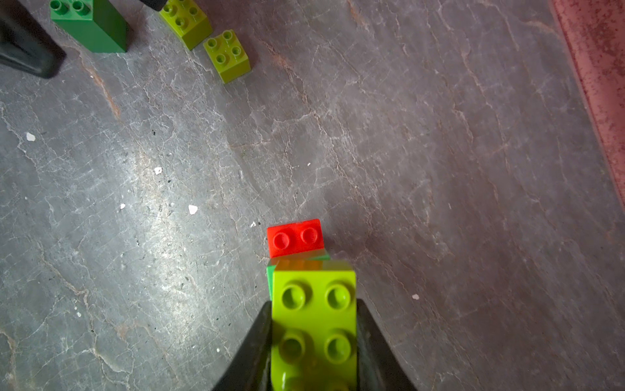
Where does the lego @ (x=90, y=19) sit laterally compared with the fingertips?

Left 7.2 inches.

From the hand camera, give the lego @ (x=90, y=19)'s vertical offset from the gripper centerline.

Up 4.9 inches.

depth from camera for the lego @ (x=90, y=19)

7.1 inches.

